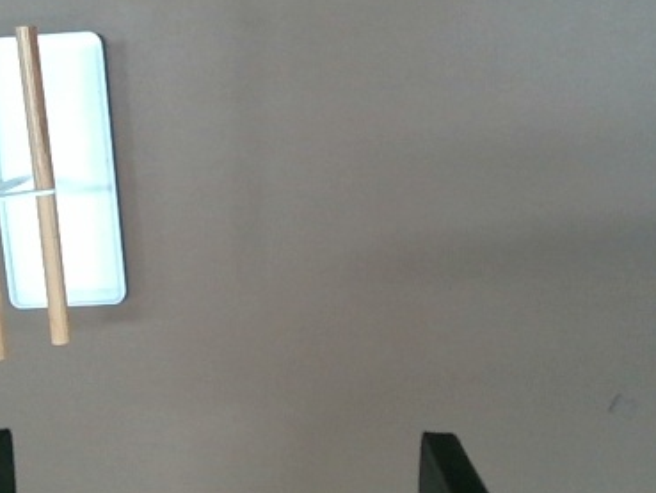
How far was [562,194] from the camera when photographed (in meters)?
0.631

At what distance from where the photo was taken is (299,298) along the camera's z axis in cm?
63.3

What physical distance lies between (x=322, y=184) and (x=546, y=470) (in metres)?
0.350

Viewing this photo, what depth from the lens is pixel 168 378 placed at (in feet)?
2.102

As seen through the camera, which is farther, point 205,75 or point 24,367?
point 24,367

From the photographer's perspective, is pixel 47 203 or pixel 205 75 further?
pixel 205 75

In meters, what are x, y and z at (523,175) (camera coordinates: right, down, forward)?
(0.171, -0.063, 0.624)

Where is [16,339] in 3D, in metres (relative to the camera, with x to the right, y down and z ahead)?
(-0.291, 0.087, 0.622)

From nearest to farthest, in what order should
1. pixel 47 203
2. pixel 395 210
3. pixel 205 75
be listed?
pixel 47 203
pixel 205 75
pixel 395 210

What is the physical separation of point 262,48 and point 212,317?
0.245m

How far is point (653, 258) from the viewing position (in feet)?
2.132

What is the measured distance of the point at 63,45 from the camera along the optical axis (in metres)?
0.563

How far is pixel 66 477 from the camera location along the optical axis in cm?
65.5

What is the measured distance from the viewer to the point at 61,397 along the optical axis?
63.7cm

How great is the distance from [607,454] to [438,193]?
0.303 m

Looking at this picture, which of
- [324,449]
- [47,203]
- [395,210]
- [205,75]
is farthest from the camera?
[324,449]

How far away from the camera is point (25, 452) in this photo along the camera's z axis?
646 millimetres

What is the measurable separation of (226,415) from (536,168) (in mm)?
361

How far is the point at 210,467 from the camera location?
66.3 centimetres

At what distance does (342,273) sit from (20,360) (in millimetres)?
312

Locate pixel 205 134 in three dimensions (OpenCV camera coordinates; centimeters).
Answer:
(-10.8, -9.9, 59.5)

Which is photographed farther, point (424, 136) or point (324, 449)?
point (324, 449)

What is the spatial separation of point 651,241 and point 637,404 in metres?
0.156
